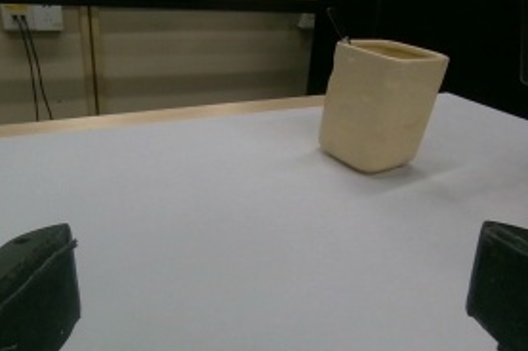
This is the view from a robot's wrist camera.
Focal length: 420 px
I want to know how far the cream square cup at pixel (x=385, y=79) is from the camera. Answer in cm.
Close to 34.6 centimetres.
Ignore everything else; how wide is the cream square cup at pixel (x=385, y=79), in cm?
9.8 centimetres
